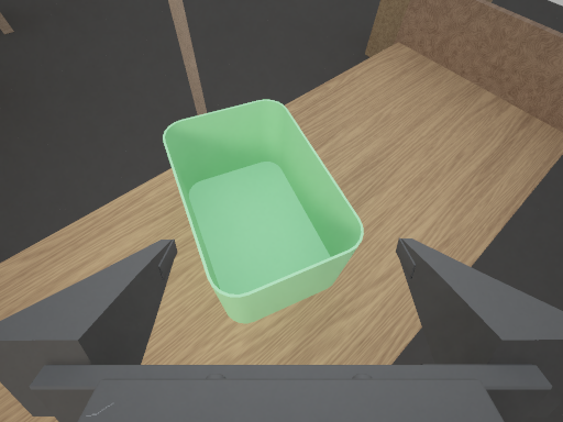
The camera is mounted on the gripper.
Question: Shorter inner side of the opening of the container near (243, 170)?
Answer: 18.9 cm

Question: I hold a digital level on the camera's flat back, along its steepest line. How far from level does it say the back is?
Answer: 31 degrees

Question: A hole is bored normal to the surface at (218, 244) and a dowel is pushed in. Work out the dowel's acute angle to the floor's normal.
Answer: 0 degrees

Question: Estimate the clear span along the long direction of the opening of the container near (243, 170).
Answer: 28.2 cm

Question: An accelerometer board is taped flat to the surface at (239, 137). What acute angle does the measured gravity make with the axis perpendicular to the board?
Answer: 90 degrees

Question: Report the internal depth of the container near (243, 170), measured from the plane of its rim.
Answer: 14.9 cm

